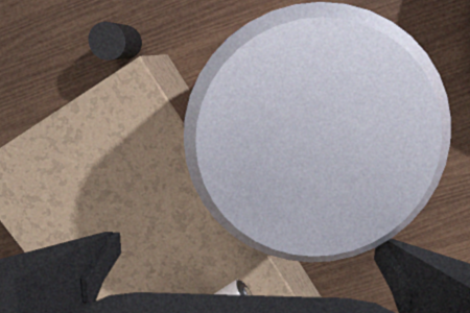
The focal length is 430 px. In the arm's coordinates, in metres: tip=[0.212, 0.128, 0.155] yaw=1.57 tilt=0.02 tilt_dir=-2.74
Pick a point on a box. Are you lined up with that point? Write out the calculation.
Box: at (126, 190)
Where the gripper would land: (251, 163)
Gap right in the image ≈ -0.052 m
Gap up in the image ≈ 0.001 m
Image right, in the arm's axes = (cos(yaw), sin(yaw)) = (cos(1.57), sin(1.57)) = (0.001, 1.000)
Image up, in the arm's axes = (-sin(yaw), cos(yaw)) = (-1.000, 0.001)
Move = gap right * image right + gap up * image up = -0.052 * (0.001, 1.000) + 0.001 * (-1.000, 0.001) = (-0.001, -0.052) m
New position = tip + move = (0.212, 0.128) + (-0.001, -0.052) = (0.211, 0.076) m
Distance to move = sqrt((-0.001)^2 + (-0.052)^2) = 0.052 m
Lined up (within 0.02 m)? 0.052 >= 0.02, so no
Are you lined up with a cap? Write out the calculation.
Cap: at (114, 41)
Where the gripper would land: (251, 163)
Gap right in the image ≈ -0.062 m
Gap up in the image ≈ 0.063 m
Image right, in the arm's axes = (cos(yaw), sin(yaw)) = (cos(1.57), sin(1.57)) = (0.001, 1.000)
Image up, in the arm's axes = (-sin(yaw), cos(yaw)) = (-1.000, 0.001)
Move = gap right * image right + gap up * image up = -0.062 * (0.001, 1.000) + 0.063 * (-1.000, 0.001) = (-0.063, -0.062) m
New position = tip + move = (0.212, 0.128) + (-0.063, -0.062) = (0.149, 0.066) m
Distance to move = sqrt((-0.063)^2 + (-0.062)^2) = 0.088 m
Lined up (within 0.02 m)? 0.088 >= 0.02, so no
